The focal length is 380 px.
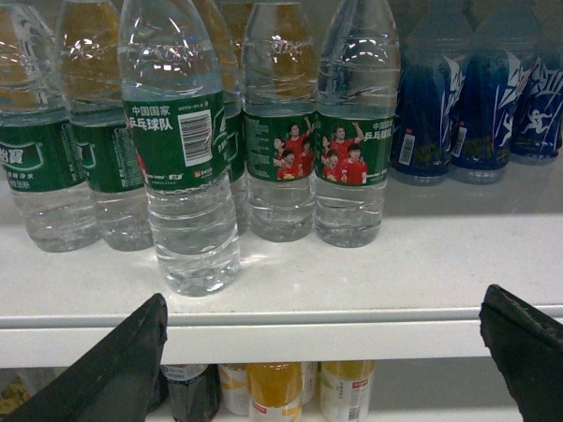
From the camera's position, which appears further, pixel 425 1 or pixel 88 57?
pixel 425 1

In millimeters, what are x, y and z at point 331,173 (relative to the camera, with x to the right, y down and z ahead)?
(40, -30, 306)

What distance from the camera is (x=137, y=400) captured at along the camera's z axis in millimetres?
81

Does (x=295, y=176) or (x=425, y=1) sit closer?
(x=295, y=176)

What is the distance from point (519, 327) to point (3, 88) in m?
0.34

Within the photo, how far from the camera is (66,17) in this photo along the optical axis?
26.2 cm

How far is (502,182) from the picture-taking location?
1.518 feet

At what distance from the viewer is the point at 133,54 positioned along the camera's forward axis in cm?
20.5

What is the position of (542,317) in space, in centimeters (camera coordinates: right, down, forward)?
(5.8, 2.4, 8.1)

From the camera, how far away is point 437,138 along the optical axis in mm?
430

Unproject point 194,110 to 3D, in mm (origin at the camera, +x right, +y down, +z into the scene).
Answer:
(-50, -58, 218)

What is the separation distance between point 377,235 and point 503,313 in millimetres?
268

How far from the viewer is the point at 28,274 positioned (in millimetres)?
308

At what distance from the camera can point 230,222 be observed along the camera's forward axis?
283 millimetres

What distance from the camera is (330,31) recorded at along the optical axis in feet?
0.90

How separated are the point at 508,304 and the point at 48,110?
318 millimetres

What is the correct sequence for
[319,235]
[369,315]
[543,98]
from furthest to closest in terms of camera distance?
[543,98], [319,235], [369,315]

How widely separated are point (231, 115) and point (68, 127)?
0.13m

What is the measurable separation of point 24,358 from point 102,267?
83 mm

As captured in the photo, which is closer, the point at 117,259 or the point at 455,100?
the point at 117,259

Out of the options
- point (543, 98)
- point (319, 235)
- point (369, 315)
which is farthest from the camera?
point (543, 98)

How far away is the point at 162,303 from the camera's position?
9.8 cm

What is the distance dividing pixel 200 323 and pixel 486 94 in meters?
0.38
